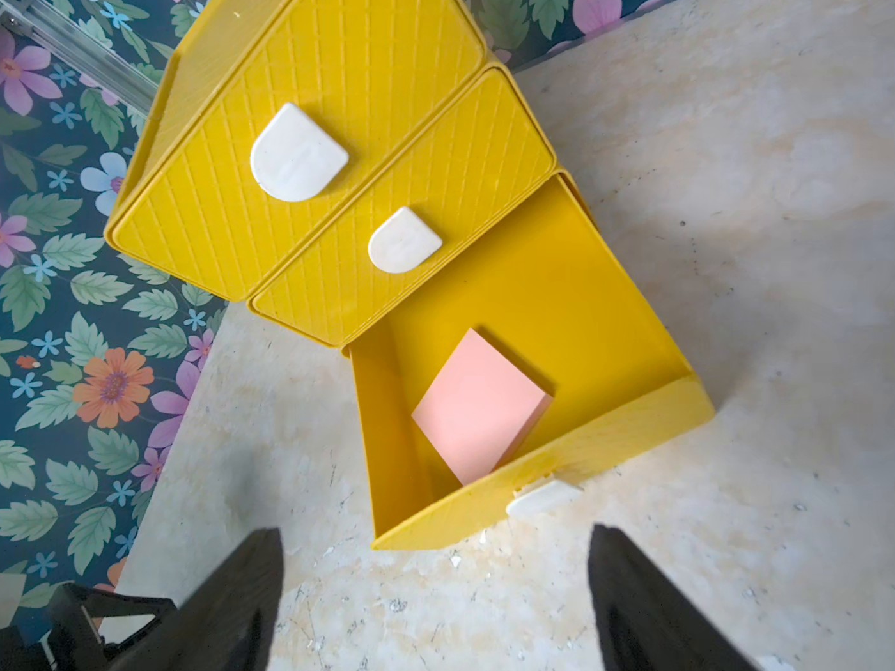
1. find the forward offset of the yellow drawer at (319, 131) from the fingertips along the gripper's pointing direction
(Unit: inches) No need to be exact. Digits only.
5
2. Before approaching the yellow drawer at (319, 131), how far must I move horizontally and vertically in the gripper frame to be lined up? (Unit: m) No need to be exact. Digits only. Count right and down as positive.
(-0.05, -0.07)
